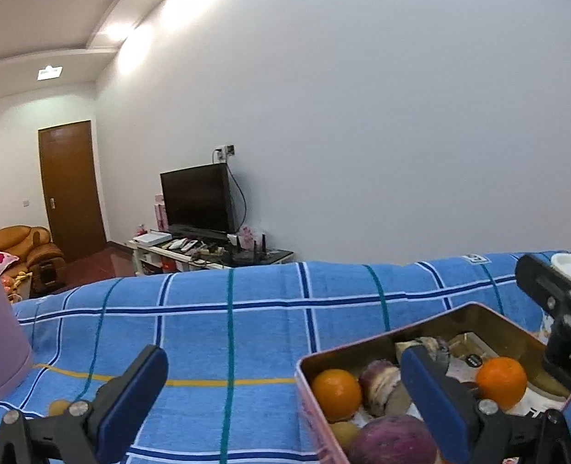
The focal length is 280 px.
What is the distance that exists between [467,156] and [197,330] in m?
1.168

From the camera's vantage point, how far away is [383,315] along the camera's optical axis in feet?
0.870

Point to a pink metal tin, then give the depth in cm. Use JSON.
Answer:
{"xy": [323, 441], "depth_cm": 12.7}

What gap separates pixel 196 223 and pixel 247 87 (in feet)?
3.244

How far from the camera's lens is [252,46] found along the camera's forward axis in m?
1.471

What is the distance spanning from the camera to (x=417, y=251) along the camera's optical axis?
118.3cm

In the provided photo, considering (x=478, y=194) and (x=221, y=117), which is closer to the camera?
(x=478, y=194)

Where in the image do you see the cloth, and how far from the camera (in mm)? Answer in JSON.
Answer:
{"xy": [222, 321], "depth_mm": 266}

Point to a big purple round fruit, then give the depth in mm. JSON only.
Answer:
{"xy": [392, 452], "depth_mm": 102}

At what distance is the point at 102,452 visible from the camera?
0.151ft

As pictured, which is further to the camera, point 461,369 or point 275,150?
point 275,150

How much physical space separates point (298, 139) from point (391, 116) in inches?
20.32

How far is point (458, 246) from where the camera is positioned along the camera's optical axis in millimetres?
1057

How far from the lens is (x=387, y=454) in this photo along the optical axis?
102 mm

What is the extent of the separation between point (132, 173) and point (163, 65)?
4.190ft

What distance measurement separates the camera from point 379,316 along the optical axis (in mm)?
265

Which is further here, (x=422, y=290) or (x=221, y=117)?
(x=221, y=117)

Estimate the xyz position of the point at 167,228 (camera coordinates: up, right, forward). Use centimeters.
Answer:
(4.7, -97.3, 219.5)

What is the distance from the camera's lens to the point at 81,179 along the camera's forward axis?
11.170 feet

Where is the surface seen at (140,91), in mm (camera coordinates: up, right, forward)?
(1510, -1478, 2384)
